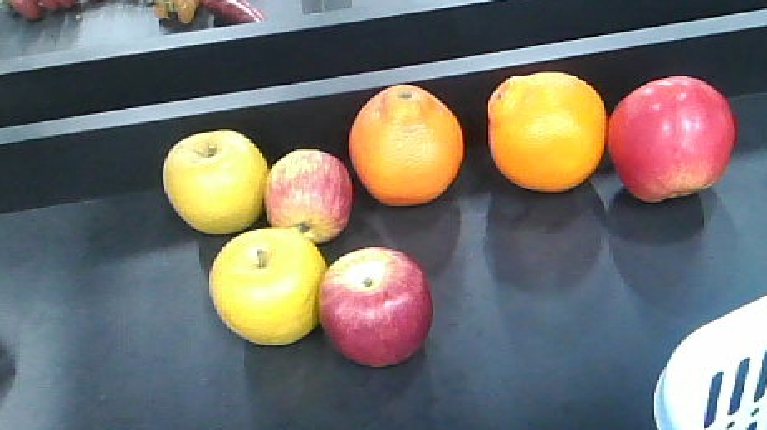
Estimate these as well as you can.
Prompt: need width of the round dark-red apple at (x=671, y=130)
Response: 93 millimeters

